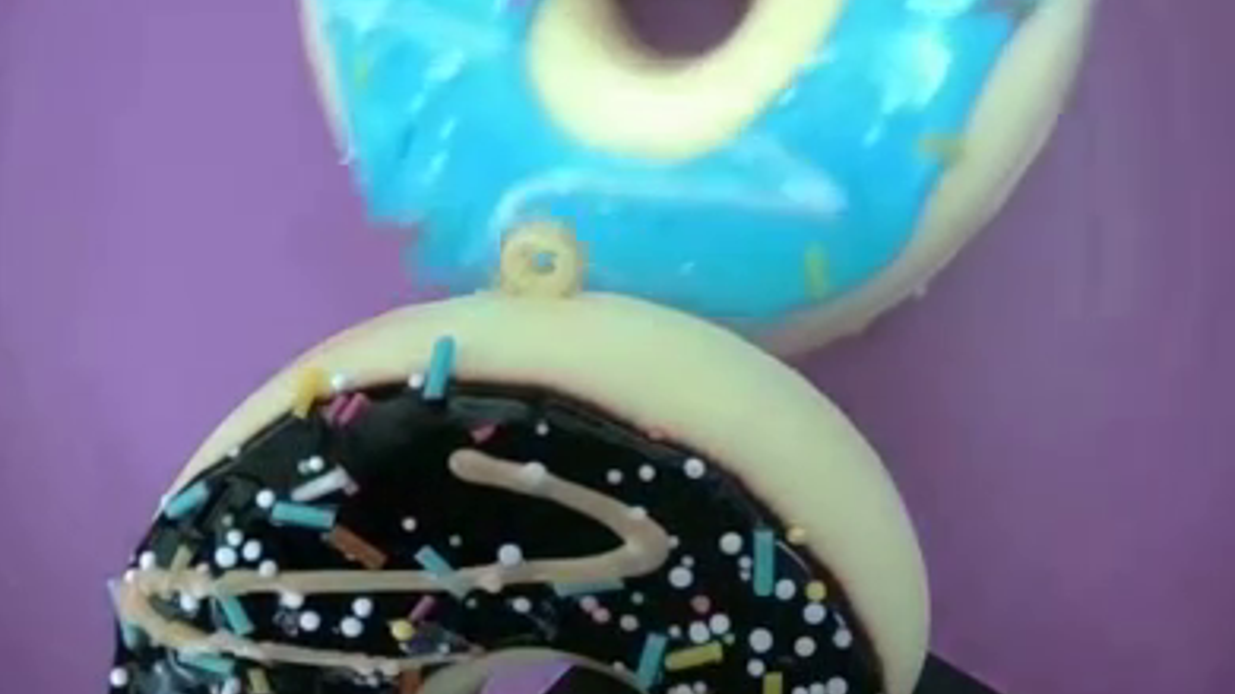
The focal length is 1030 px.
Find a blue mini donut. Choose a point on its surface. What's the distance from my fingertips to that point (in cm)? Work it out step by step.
Where the fingertips would meet: at (761, 666), depth ≈ 10.9 cm
Blue mini donut: at (774, 175), depth ≈ 9.5 cm
Forward = object depth - fingertip depth = 9.5 - 10.9 = -1.4 cm
Right of the fingertips ≈ 0.0 cm
Down from the fingertips ≈ -4.8 cm
Distance = √(forward² + right² + down²) = √((-1.4)² + 0.0² + (-4.8)²) = 5.0 cm
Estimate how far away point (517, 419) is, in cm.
7.7
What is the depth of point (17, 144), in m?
0.139
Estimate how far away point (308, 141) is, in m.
0.135
